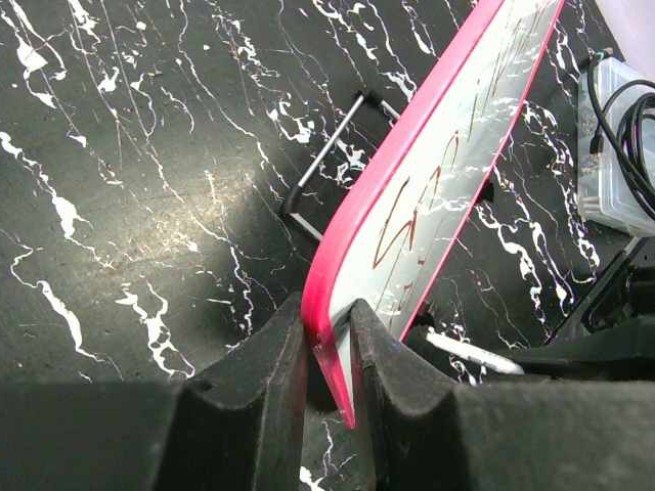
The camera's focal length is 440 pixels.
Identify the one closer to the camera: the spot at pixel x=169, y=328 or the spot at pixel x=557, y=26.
The closer one is the spot at pixel x=169, y=328.
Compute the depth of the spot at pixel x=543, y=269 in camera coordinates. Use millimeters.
Roughly 487 mm.
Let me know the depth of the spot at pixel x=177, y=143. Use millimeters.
334 mm.
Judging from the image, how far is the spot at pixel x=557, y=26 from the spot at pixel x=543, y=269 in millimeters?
~327 mm
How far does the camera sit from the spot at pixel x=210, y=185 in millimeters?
I'd estimate 340 mm.
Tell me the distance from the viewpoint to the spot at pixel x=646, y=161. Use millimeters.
I'd say 532 mm.
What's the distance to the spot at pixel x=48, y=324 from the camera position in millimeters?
281 mm, roughly.
